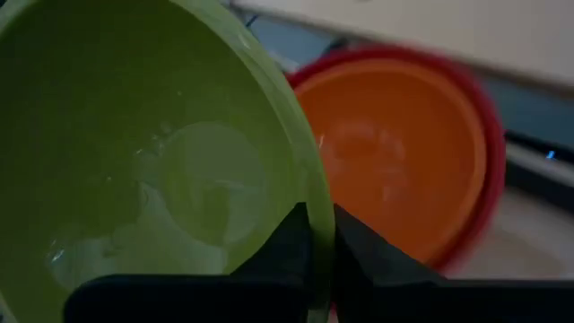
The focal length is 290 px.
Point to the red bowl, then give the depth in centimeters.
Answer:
(492, 190), 17.8 centimeters

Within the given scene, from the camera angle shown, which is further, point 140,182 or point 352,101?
point 352,101

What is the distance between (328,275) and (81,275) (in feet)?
0.474

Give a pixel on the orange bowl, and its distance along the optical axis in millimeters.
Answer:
[394, 147], 260 millimeters

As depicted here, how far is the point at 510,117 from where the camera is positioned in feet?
0.911

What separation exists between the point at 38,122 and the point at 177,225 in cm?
8.7

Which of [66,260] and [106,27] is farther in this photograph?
[66,260]

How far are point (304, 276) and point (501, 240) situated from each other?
264 mm

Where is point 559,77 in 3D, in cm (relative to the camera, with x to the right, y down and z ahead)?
(23.3, -7.4, 24.8)

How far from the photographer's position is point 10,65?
129 millimetres

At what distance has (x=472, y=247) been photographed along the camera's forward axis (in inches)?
6.80

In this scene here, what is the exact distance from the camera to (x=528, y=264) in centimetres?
23.1

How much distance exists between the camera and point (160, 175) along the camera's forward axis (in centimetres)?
16.1

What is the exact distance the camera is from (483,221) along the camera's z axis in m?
0.174

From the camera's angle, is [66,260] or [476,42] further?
[476,42]

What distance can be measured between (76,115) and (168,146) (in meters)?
0.049

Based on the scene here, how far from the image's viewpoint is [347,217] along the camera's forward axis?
0.090m

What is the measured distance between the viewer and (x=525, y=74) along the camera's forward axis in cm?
26.5

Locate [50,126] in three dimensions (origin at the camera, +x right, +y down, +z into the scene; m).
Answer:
(-0.124, -0.019, 0.150)
